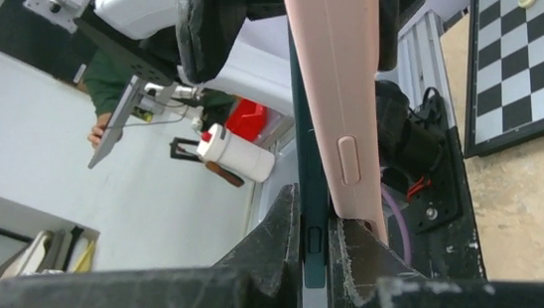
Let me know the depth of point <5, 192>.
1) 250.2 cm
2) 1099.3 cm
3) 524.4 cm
1
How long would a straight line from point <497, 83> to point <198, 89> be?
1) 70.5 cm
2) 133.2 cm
2
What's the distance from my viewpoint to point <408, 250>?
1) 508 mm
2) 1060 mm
1
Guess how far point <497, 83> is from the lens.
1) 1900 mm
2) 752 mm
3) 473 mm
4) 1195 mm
3
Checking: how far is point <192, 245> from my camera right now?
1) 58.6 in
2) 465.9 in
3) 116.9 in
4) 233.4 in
3
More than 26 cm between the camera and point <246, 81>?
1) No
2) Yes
2
